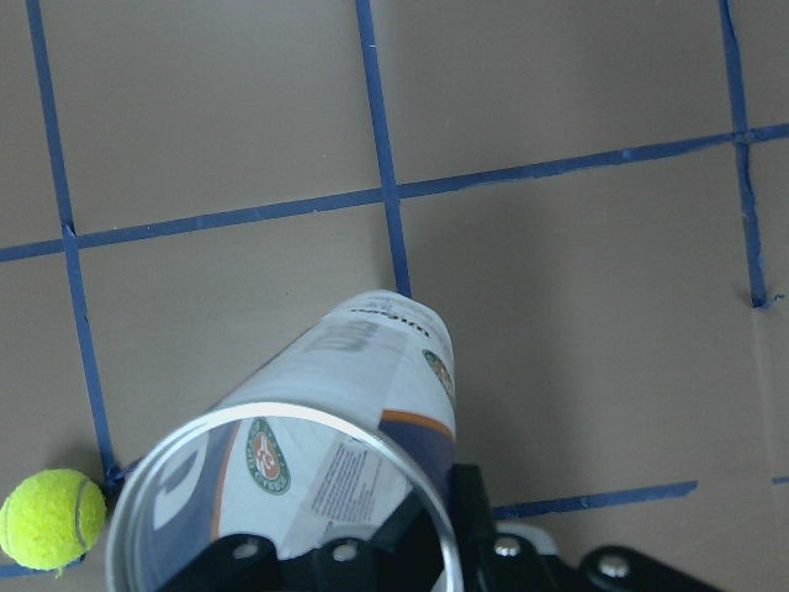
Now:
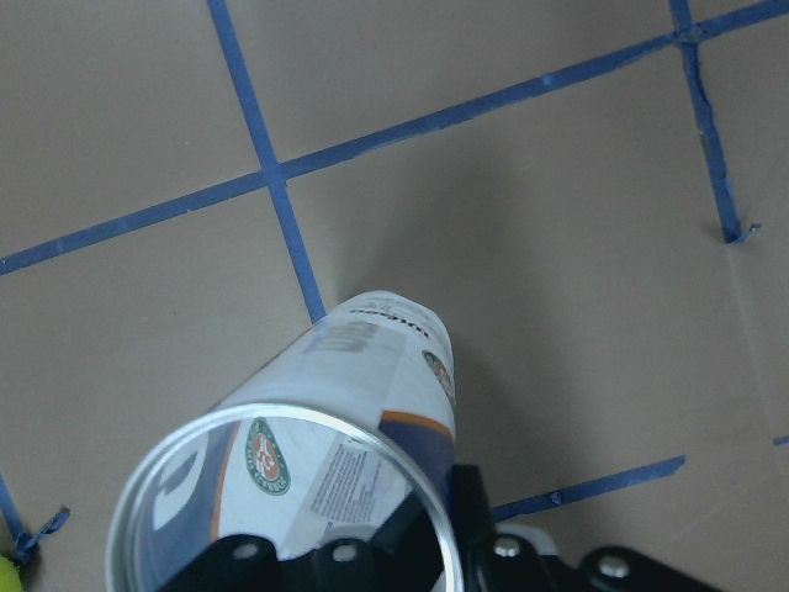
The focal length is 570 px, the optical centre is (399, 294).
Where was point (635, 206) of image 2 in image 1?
[683, 265]
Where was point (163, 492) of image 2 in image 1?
moved
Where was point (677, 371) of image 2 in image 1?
[699, 408]
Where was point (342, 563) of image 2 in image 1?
on the gripper
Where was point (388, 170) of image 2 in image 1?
[486, 205]
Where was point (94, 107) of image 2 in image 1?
[252, 115]
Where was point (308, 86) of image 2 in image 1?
[432, 127]
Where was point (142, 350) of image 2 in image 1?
[251, 321]
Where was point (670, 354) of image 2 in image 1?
[695, 392]
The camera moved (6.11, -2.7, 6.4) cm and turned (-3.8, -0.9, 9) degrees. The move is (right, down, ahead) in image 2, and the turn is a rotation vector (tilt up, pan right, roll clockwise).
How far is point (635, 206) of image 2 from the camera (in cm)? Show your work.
Same point in image 1: (683, 265)
Lens distortion: small
Without the rotation = (683, 265) rotated by (3.8, 0.9, -9) degrees = (685, 181)
Disparity in x = 685 - 635 = 50 px
Pixels from centre = 685 - 399 = 286 px
Depth = (focal length × move right - pixels from centre × move ahead) / disparity = (570 × 6.11 - 286 × 6.4) / 50 = (3482.7 - 1830.4) / 50 = 1652.3 / 50 = 33.0 cm
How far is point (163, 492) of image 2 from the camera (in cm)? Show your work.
Same point in image 1: it moved, so can't triangulate
Estimated depth ≈ 16.5 cm
